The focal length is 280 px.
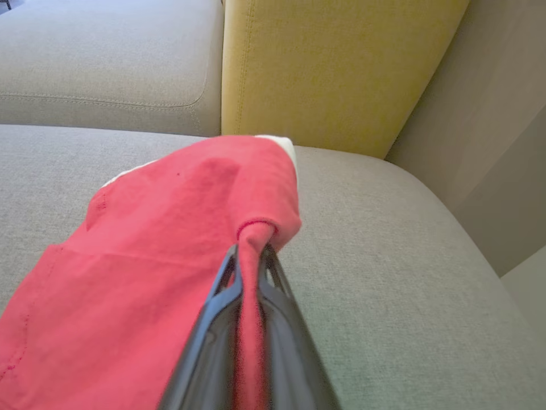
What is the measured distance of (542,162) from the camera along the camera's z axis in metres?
0.351

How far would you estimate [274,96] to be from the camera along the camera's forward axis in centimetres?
43.1

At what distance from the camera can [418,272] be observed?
26.9cm

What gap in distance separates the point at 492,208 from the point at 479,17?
255 mm

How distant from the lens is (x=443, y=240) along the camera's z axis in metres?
0.318

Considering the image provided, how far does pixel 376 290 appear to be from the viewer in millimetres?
240

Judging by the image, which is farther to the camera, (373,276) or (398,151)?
(398,151)

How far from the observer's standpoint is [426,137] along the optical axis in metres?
0.506

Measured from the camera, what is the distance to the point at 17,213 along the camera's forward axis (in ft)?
0.721

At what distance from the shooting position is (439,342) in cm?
21.6

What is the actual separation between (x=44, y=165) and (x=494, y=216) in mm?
573

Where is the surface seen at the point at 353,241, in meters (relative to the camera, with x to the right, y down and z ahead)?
(0.078, 0.036, 0.280)

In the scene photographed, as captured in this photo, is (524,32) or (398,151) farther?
(398,151)

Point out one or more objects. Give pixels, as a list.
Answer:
- garment (154, 255)

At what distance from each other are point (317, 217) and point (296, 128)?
21.0cm

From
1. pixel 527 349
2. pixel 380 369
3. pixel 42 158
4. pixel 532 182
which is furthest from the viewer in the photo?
pixel 532 182

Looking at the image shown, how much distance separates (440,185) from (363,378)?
0.404 metres

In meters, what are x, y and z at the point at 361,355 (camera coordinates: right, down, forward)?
(0.062, 0.104, 0.193)
